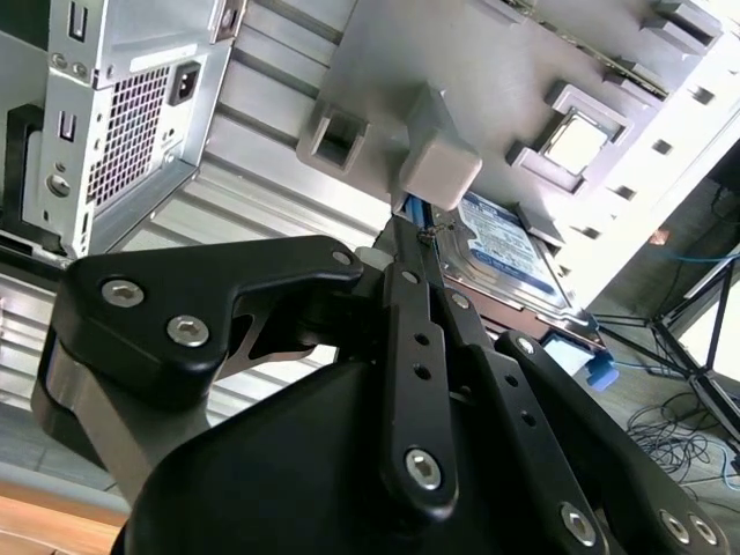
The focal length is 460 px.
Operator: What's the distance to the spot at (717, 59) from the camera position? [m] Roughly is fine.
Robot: About 0.30 metres
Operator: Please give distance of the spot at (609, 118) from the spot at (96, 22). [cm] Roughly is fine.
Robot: About 30 centimetres
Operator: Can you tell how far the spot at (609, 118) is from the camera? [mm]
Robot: About 307 millimetres
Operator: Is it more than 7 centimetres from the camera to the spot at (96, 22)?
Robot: Yep
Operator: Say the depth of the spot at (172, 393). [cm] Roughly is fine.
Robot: About 7 centimetres
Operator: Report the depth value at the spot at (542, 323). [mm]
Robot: About 229 millimetres
